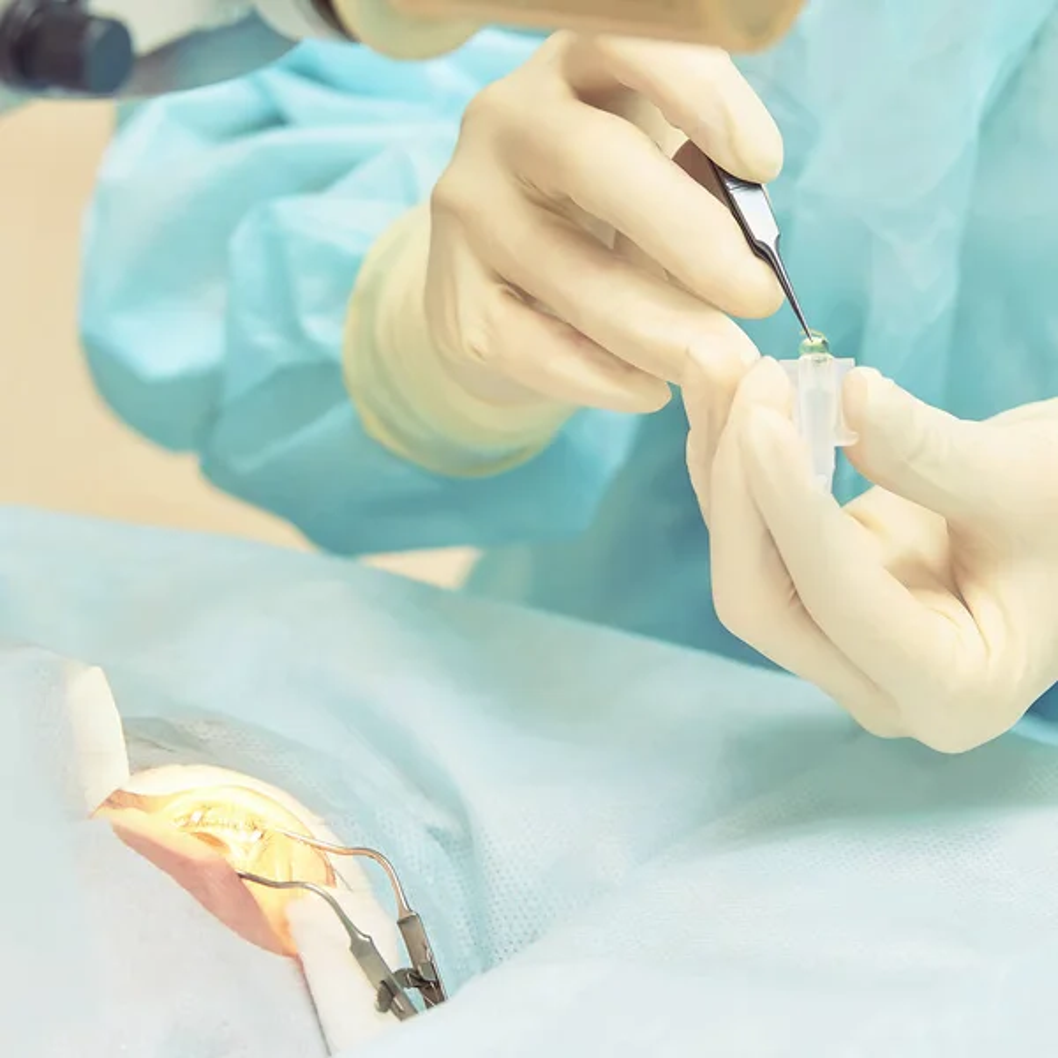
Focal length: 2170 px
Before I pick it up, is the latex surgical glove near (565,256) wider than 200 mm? Nope.
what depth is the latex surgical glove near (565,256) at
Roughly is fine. 711 mm.
